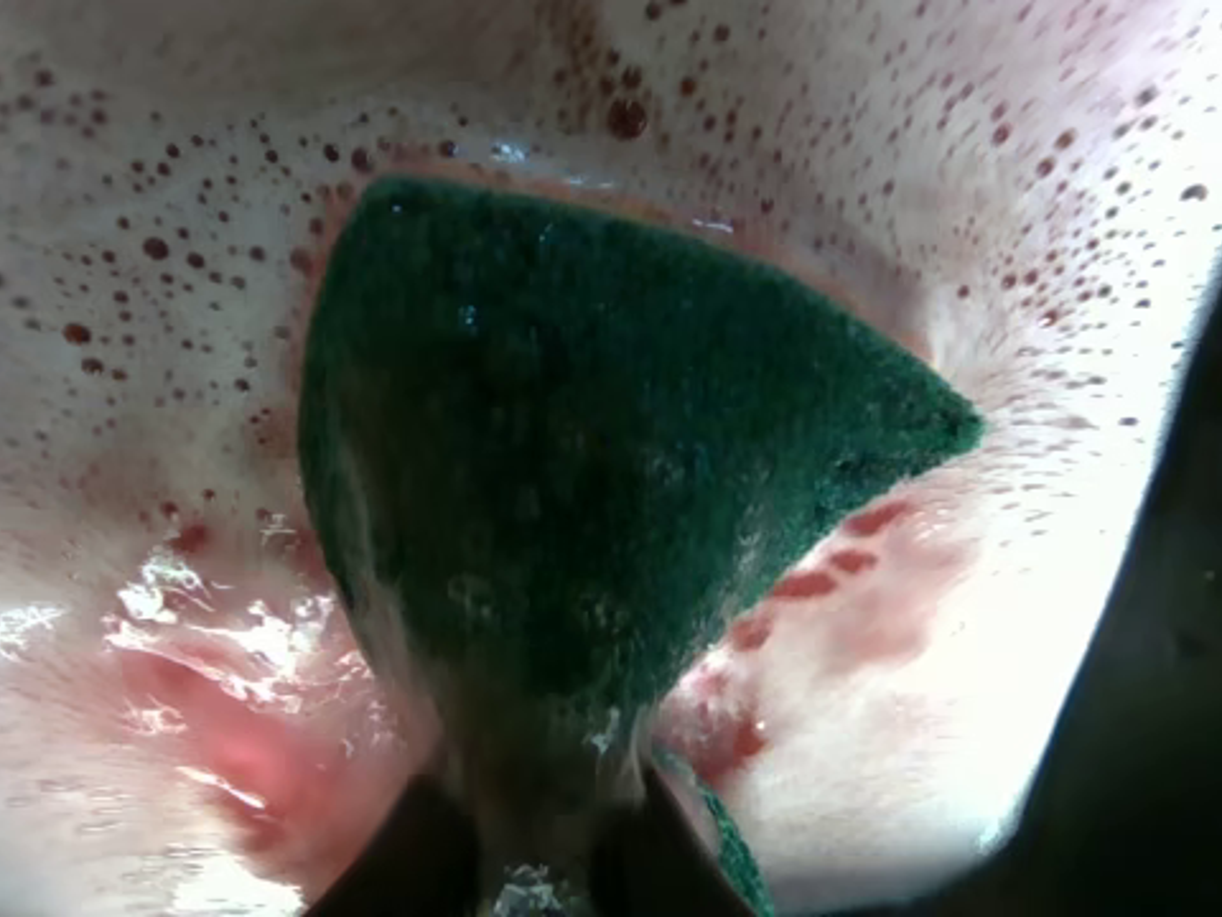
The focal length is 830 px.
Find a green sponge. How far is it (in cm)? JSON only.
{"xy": [607, 416], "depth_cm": 7.2}
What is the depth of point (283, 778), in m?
0.107
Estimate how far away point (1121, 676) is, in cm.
11.2
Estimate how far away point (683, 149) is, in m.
0.079
